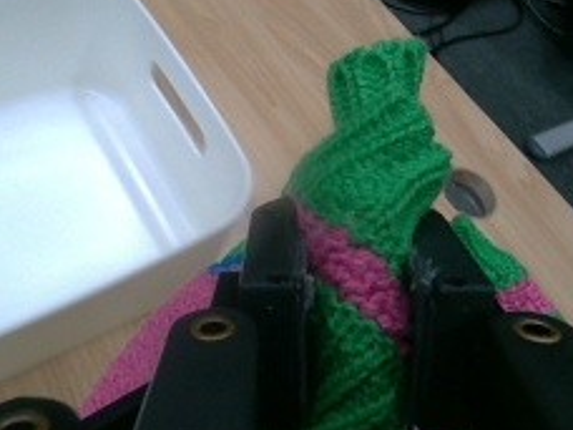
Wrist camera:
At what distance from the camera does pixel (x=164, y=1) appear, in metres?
0.483 m

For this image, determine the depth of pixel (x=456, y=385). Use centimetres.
7.8 cm

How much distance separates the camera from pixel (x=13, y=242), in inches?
13.0 in

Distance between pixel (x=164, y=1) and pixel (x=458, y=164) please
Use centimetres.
29.4 cm

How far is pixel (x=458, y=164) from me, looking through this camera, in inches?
18.5 in

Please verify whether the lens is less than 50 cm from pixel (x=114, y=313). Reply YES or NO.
YES

